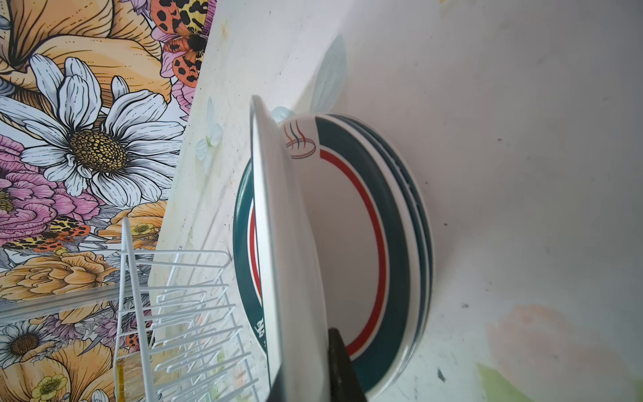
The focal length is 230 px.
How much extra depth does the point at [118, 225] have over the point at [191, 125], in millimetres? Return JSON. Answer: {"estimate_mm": 187}
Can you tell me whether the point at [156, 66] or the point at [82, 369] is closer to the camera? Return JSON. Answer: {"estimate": "point at [156, 66]"}
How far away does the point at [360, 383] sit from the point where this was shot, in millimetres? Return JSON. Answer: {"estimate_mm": 110}
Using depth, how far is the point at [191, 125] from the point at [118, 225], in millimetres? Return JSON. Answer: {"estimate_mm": 401}
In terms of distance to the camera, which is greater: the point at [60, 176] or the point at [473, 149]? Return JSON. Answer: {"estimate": "point at [60, 176]"}
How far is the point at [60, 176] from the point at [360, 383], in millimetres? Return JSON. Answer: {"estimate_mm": 642}
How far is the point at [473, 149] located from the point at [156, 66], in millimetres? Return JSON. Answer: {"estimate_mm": 478}
